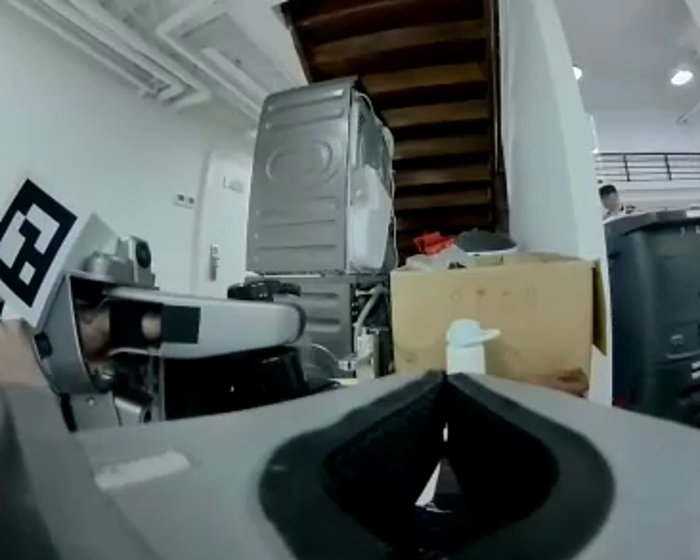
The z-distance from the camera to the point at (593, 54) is 2.59m.
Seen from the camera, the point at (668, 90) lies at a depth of 2.58m.
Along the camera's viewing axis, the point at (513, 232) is 2.13m out.
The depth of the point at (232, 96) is 2.24m.
